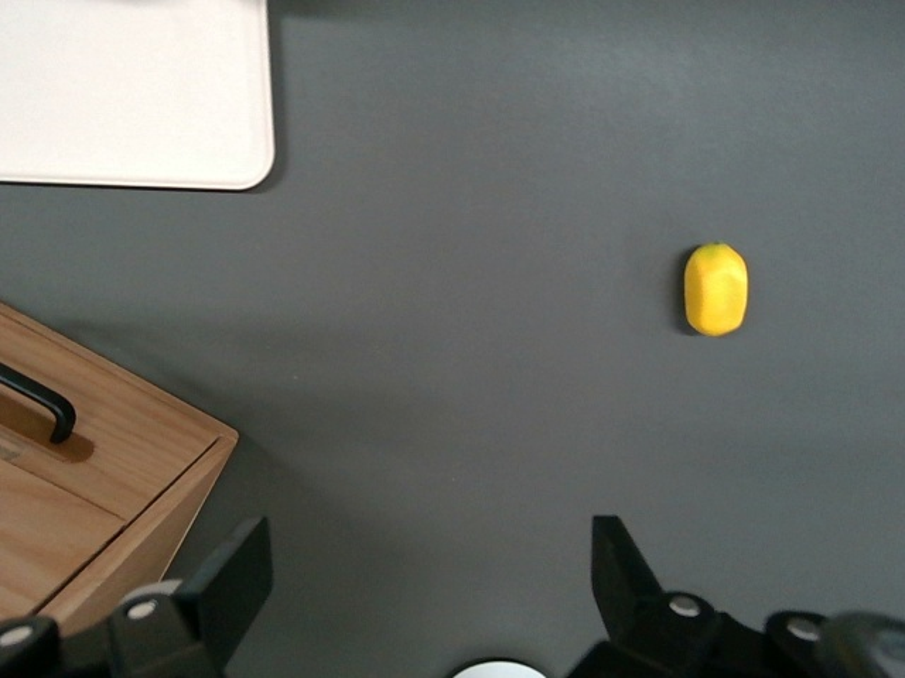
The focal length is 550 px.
(1) What is the maximum extent of the lemon in meters?
Solution: 0.079
